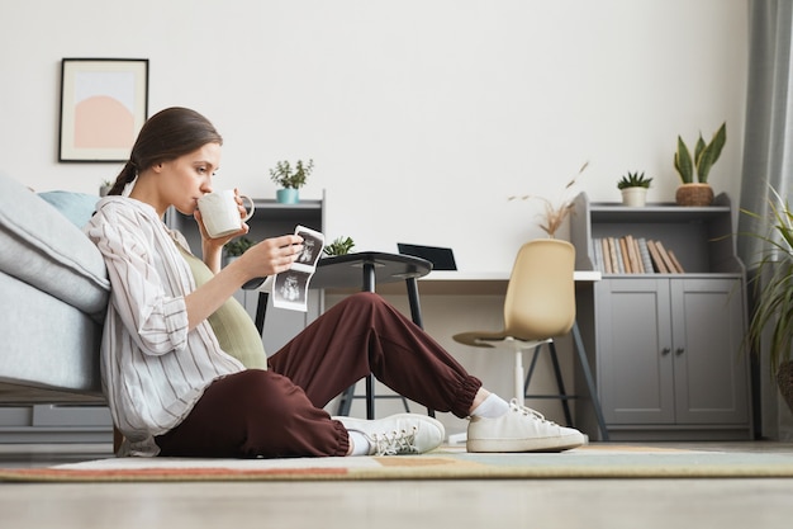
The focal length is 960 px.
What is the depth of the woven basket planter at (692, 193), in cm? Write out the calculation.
Opposite edges: (675, 194), (714, 194)
Real size ≈ 19.0 cm
Size in pixels = 714 - 675 = 39 px
Distance = focal length * real size / size in pixels = 960 * 19.0 / 39 = 467.7 cm
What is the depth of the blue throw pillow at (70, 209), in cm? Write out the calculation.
Opposite edges: (38, 193), (83, 229)
Real size ≈ 15.7 cm
Size in pixels = sqrt((83 - 38)^2 + (229 - 193)^2) = 58 px
Distance = focal length * real size / size in pixels = 960 * 15.7 / 58 = 259.9 cm
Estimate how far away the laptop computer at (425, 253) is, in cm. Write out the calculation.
Opposite edges: (398, 251), (454, 257)
Real size ≈ 26.2 cm
Size in pixels = sqrt((454 - 398)^2 + (257 - 251)^2) = 56 px
Distance = focal length * real size / size in pixels = 960 * 26.2 / 56 = 449.1 cm
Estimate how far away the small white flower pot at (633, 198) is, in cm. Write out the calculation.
Opposite edges: (620, 193), (647, 193)
Real size ≈ 13.0 cm
Size in pixels = 647 - 620 = 27 px
Distance = focal length * real size / size in pixels = 960 * 13.0 / 27 = 462.2 cm
